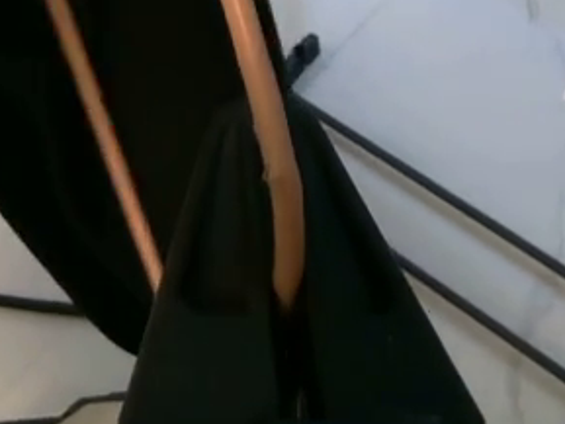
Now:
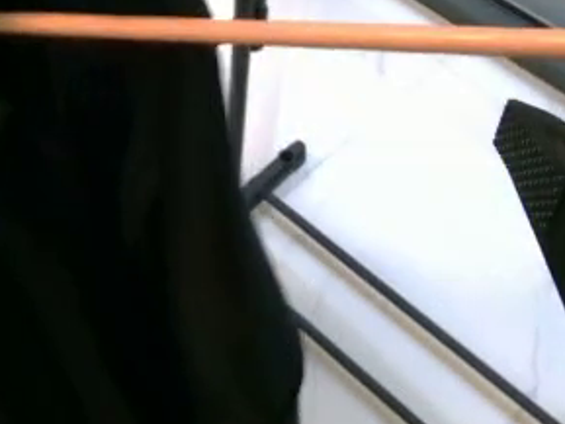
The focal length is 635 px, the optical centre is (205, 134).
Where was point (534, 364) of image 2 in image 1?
[559, 225]
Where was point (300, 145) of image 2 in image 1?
[312, 38]
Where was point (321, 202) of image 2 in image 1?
[345, 94]
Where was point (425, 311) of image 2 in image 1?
[449, 187]
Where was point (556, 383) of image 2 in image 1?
out of view
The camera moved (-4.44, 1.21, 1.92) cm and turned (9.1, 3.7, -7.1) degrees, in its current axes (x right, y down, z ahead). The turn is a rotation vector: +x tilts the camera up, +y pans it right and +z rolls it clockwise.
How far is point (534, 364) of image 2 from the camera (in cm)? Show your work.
Match in image 1: (559, 225)
Lens distortion: small
With the camera's turn undone = (559, 225) rotated by (-9.1, -3.7, 7.1) degrees = (500, 368)
Shift in x = 500 - 534 = -34 px
Pixels from centre = 500 - 205 = 295 px
Depth = (focal length * move right - pixels from centre * move ahead) / shift = (635 * (-4.44) - 295 * 1.92) / (-34) = (-2819.4 - 566.4) / (-34) = -3385.8 / (-34) = 99.6 cm
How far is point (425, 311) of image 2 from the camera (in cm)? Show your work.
Match in image 1: (449, 187)
Lens distortion: small
With the camera's turn undone = (449, 187) rotated by (-9.1, -3.7, 7.1) degrees = (395, 316)
Shift in x = 395 - 425 = -30 px
Pixels from centre = 395 - 205 = 190 px
Depth = (focal length * move right - pixels from centre * move ahead) / shift = (635 * (-4.44) - 190 * 1.92) / (-30) = (-2819.4 - 364.8) / (-30) = -3184.2 / (-30) = 106.1 cm
